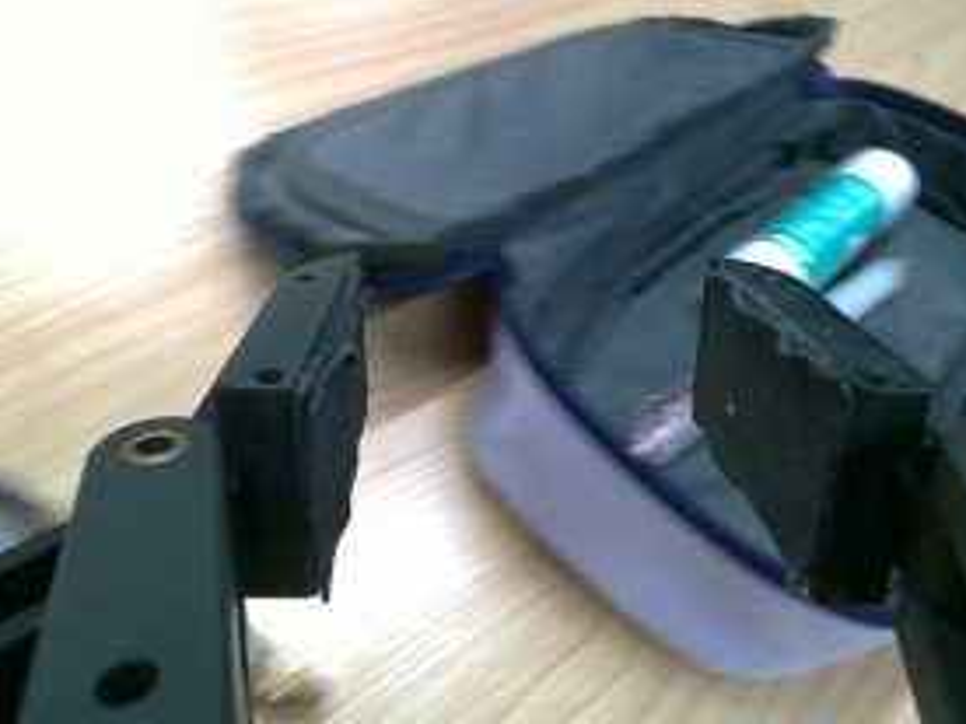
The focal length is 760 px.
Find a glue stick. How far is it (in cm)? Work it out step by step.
Pixel: (834, 218)
Opposite edges: (806, 193), (859, 258)
Size in the image = sqrt((859 - 806)^2 + (258 - 193)^2) = 84 px
True size ≈ 2.6 cm
Depth = focal length * true size / size in the image = 760 * 2.6 / 84 = 23.5 cm
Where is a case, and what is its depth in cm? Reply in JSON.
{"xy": [628, 505], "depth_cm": 15.3}
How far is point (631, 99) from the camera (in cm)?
23.8
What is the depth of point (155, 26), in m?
0.293
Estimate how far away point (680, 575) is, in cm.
15.1
